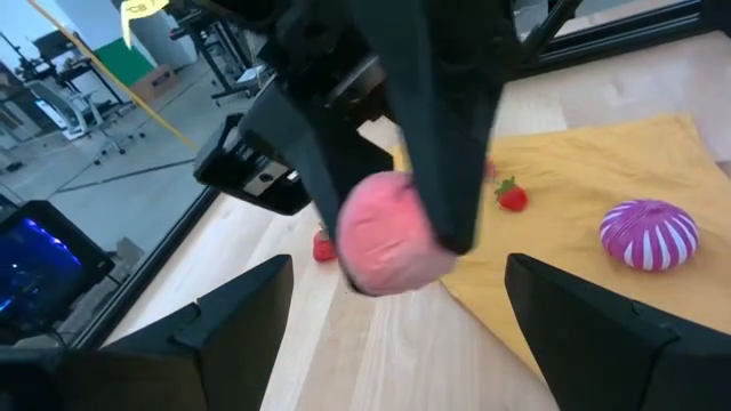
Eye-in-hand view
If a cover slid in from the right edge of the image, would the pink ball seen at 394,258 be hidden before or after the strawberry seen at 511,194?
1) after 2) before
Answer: 1)
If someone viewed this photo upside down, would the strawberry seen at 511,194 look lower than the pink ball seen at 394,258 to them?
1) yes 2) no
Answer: 1)
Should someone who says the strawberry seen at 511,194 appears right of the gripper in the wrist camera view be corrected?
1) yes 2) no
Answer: 2)
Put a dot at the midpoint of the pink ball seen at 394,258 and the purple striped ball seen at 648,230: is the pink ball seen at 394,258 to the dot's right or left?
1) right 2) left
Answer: 2)
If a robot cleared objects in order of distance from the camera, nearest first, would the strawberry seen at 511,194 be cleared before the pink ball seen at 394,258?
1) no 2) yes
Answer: 1)
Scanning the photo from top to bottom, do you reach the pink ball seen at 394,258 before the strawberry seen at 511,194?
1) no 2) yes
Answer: 1)
